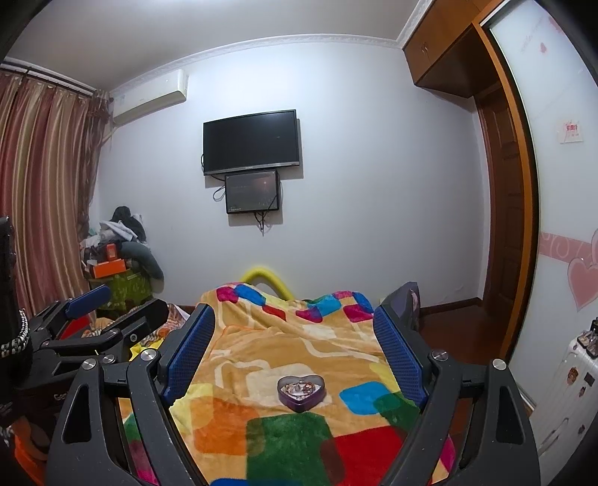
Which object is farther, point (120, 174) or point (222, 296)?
point (120, 174)

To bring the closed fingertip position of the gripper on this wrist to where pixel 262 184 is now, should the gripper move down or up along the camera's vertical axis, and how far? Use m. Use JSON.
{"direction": "up", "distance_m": 0.477}

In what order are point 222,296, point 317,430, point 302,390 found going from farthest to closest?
point 222,296
point 302,390
point 317,430

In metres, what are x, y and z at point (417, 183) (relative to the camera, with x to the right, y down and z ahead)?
(1.002, -0.503, 1.585)

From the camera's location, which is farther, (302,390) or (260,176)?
(260,176)

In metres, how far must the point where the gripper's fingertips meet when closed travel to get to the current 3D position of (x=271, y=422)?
0.365

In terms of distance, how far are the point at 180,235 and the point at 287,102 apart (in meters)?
1.380

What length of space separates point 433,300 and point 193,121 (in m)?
2.588

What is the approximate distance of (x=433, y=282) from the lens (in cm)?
170.8

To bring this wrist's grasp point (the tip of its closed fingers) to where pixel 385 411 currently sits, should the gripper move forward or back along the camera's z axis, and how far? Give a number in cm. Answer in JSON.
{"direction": "forward", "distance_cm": 20.3}

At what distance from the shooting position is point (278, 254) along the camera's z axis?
1.738 m

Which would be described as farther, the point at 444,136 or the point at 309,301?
the point at 444,136

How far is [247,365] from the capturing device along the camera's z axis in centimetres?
53.5

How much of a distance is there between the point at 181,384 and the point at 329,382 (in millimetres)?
466

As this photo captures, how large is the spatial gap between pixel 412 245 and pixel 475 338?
946mm

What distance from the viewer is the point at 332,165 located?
1.610m

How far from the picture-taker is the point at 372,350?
0.675 m

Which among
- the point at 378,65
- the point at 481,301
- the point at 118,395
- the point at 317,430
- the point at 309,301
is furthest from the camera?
the point at 481,301

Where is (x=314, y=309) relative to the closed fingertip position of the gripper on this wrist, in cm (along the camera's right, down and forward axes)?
(10.4, 24.3, 88.5)

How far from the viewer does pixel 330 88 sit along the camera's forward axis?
150.7 centimetres

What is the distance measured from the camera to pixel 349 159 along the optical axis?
1593mm

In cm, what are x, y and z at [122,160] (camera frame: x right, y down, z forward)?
(-164.4, -84.2, 169.2)

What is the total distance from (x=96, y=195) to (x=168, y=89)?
4.345 feet

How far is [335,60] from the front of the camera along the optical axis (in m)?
1.454

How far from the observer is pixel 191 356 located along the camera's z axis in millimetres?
96

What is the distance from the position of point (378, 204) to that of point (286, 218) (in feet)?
2.308

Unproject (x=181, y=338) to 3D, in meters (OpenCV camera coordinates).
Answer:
(-0.052, 0.044, 0.096)
